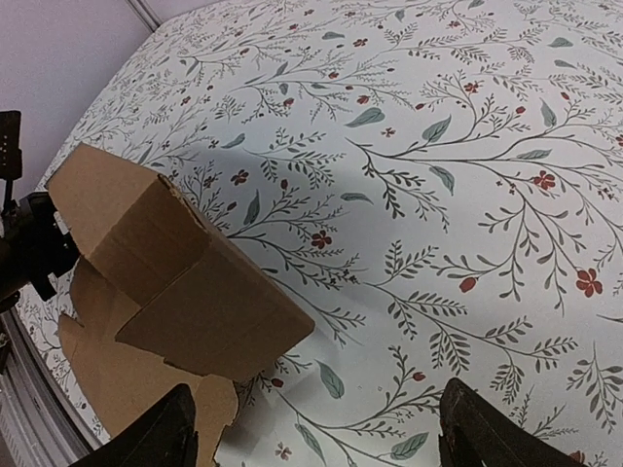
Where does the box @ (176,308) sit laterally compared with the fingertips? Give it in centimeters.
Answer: Estimate: 4.9 centimeters left.
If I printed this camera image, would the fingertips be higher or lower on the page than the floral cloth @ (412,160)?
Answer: The fingertips are lower in the camera image.
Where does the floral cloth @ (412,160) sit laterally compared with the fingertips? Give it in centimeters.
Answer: Estimate: 7.3 centimeters right.
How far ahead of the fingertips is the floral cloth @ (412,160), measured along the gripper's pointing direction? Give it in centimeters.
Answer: Estimated 16.9 centimeters.
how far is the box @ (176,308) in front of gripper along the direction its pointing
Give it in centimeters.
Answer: Around 2.5 centimeters to go.
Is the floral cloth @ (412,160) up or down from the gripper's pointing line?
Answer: It's up.
